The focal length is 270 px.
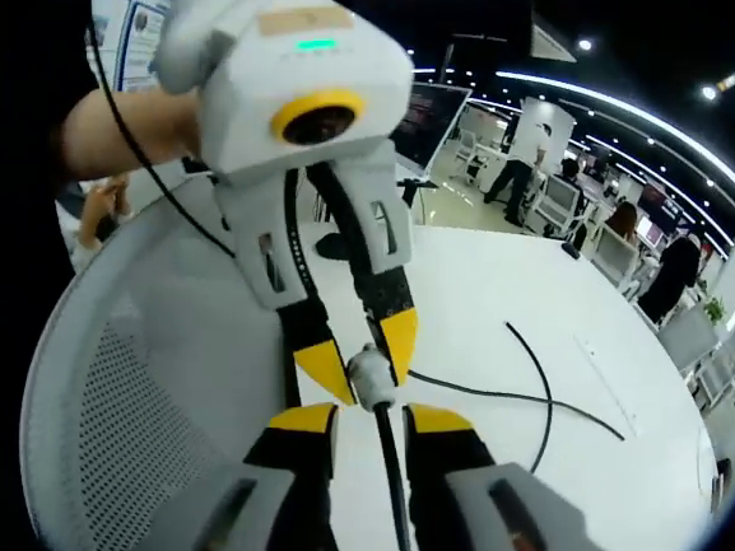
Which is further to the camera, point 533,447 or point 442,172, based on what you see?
point 442,172

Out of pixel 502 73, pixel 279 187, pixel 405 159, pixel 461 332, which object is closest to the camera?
pixel 279 187

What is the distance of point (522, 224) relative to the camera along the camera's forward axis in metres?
3.15

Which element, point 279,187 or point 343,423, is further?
point 343,423

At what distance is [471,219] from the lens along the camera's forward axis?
2.96 metres

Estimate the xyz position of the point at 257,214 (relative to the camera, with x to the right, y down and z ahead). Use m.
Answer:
(-0.043, -0.024, 0.098)

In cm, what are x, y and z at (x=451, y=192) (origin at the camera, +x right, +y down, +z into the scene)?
(120.0, -120.2, 361.4)

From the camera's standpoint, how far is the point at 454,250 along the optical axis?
646mm

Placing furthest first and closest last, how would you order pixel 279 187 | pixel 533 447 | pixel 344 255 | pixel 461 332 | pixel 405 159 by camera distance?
pixel 405 159 > pixel 344 255 > pixel 461 332 > pixel 533 447 > pixel 279 187

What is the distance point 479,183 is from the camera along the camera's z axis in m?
3.97

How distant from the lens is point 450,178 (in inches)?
166.63

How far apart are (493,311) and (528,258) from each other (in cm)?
35.0

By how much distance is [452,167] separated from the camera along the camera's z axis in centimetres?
432.0

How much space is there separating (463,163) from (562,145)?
2307 millimetres

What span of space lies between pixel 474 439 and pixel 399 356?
64mm

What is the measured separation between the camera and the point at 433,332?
0.41 metres

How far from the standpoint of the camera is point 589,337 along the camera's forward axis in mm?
462

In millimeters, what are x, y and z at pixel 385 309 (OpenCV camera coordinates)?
(8, 16, 126)

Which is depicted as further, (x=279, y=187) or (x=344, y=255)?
(x=344, y=255)

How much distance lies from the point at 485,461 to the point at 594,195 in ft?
12.13

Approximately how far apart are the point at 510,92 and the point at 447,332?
6.08m

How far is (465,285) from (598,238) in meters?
2.00

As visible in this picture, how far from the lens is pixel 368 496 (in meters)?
0.20
